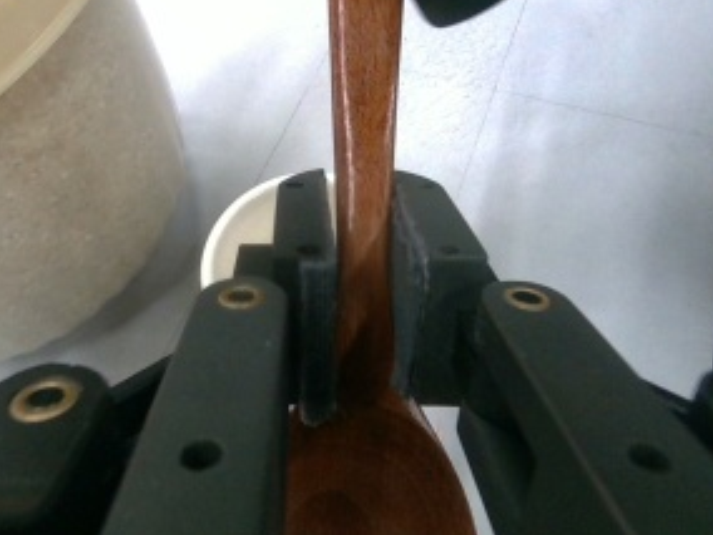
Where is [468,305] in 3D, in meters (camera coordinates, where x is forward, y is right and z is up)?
(0.076, 0.015, -0.005)

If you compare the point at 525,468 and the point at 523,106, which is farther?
the point at 523,106

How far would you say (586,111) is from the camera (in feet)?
0.888

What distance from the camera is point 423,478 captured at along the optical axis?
0.086 m

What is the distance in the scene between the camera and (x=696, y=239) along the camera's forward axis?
23.5 cm

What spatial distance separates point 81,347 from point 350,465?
17.6cm

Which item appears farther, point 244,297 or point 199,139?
point 199,139

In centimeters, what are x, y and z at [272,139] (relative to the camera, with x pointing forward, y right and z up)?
(26.8, -4.2, 6.4)

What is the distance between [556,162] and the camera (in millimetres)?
257

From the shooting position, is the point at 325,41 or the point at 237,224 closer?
the point at 237,224

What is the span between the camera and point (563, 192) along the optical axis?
249 mm

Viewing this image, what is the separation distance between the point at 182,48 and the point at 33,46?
203 millimetres

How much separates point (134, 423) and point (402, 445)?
1.62 inches

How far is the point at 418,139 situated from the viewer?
26.5cm

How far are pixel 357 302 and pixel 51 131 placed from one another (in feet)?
0.358

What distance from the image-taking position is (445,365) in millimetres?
81

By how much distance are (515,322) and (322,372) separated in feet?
0.092

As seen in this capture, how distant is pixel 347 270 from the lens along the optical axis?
0.087 meters

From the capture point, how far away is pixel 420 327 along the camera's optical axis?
0.253ft

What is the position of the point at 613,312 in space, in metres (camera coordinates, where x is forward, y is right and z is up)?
(0.221, 0.101, -0.018)

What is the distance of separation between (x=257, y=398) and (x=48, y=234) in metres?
0.139

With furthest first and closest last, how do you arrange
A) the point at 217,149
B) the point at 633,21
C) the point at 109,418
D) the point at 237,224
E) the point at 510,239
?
1. the point at 633,21
2. the point at 217,149
3. the point at 510,239
4. the point at 237,224
5. the point at 109,418

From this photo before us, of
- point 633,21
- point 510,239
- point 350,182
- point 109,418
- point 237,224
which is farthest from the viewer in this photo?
point 633,21
